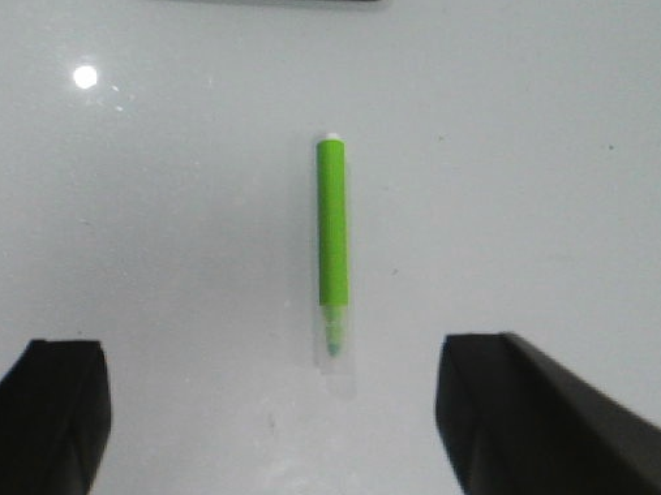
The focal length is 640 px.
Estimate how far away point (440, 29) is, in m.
0.39
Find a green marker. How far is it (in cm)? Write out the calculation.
Pixel: (334, 288)
Edge pixels: (329, 134), (335, 354)
Span in the image = √((335 − 329)² + (354 − 134)²) = 220 px
Real span ≈ 12.0 cm
Distance = focal length × real span / span in the image = 640 × 12.0 / 220 = 34.9 cm
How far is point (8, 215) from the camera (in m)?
0.36
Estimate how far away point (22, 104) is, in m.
0.38
